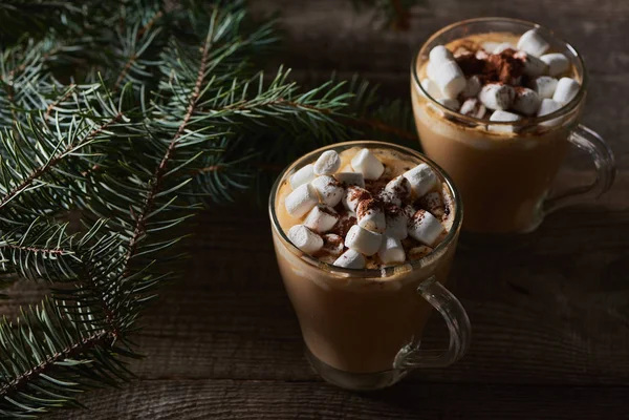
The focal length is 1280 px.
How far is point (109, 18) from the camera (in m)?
0.725
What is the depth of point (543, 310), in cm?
64.5
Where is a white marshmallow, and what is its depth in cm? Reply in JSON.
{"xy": [363, 240], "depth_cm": 54.8}
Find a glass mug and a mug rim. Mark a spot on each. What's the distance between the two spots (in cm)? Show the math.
Glass mug: at (369, 300), depth ≈ 55.9 cm
Mug rim: at (388, 268), depth ≈ 54.3 cm
Gap across the image ≈ 1.7 cm
Depth gap = 55.9 - 54.3 = 1.6 cm
Total distance = √(gap across the image² + depth gap²) = √(1.7² + 1.6²) = 2.3 cm
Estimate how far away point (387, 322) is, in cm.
57.8
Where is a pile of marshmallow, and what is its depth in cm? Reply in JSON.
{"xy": [364, 208], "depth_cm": 56.0}
